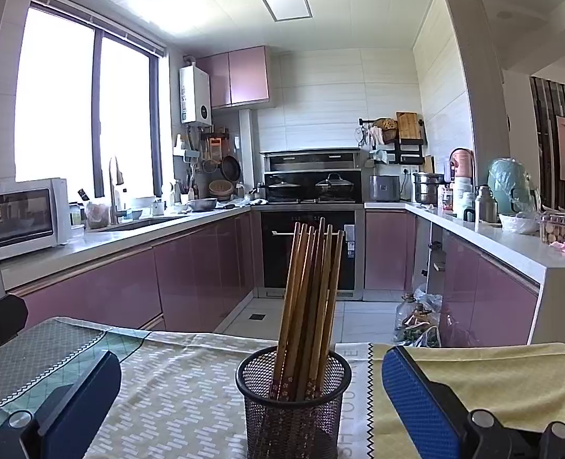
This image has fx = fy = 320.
Quick one: depth of point [401, 429]? Round it. Use a full sentence.
Answer: Point [401, 429] appears at a camera distance of 25 centimetres.
I wonder if point [217, 151] is further away from the camera than point [387, 262].
Answer: yes
How do point [387, 426] and point [168, 47] compare, which is closer to the camera? Use a full sentence.
Answer: Checking point [387, 426] against point [168, 47], the one with less depth is point [387, 426].
